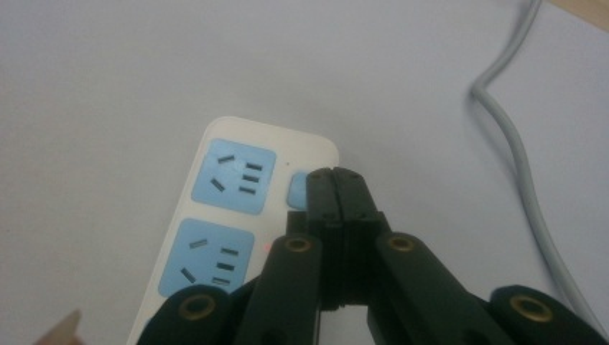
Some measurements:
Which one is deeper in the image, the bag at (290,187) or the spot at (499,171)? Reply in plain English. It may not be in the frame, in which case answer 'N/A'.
N/A

Depth reading at the strip at (216,216)? Measure in centimetres. No need to be exact. Reply in plain English. It may not be in the frame, in which case answer 'N/A'.
14 centimeters from the camera.

Where in the image do you see a small blue switch, and how far from the camera (in centimetres)? It may not be in the frame, in which case answer 'N/A'.
(296,189), 15 centimeters

